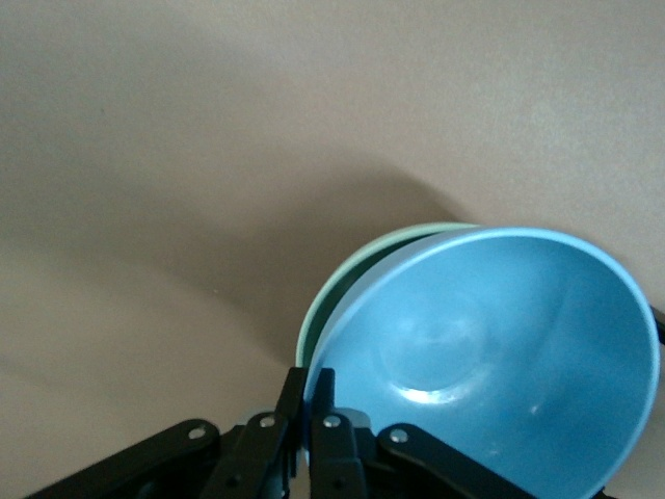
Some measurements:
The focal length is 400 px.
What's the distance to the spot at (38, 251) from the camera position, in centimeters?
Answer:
23.1 cm.
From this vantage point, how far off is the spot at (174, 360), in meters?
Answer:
That's 0.253 m.
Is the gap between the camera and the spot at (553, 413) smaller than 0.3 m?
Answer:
yes
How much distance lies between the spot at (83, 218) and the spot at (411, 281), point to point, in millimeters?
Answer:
Around 182 mm.
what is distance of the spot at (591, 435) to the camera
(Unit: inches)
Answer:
The camera is 6.4 in from the spot at (591, 435).
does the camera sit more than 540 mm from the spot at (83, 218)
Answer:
no
